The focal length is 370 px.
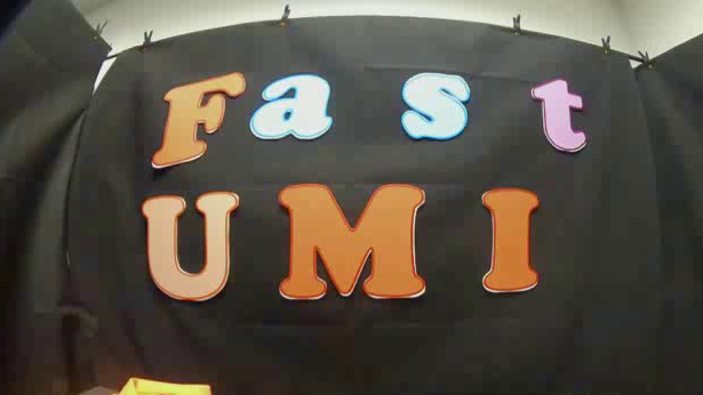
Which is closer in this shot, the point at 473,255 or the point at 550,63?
the point at 473,255

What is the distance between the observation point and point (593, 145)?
0.99 meters

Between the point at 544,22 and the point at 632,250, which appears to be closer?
the point at 632,250

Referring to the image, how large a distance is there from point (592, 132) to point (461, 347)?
892 mm

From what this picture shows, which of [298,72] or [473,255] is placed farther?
[298,72]

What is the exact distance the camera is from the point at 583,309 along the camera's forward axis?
864 mm

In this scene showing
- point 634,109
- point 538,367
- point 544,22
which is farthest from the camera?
point 544,22

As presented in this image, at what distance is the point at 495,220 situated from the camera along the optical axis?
3.097ft

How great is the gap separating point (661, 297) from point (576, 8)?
1542 millimetres

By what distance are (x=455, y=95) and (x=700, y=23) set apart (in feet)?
4.05

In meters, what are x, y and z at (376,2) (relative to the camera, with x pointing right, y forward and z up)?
(0.017, 1.223, 0.857)

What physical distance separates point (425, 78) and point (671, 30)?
4.111 ft

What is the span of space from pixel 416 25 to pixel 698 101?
40.08 inches

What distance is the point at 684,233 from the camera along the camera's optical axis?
799mm

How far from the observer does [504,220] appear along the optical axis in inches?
37.14

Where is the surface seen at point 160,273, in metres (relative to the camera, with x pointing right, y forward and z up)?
(-0.573, 0.936, -0.209)

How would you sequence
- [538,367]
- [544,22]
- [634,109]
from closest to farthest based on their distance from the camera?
1. [538,367]
2. [634,109]
3. [544,22]

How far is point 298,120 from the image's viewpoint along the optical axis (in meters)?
1.04

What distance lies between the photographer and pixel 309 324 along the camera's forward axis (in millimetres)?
892

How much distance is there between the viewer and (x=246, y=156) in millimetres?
1013

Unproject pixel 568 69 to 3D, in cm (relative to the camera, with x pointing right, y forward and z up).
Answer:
(71.4, 107.8, 56.8)

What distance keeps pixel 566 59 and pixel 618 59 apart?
0.914 ft

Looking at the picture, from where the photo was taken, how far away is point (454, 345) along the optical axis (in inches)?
33.91
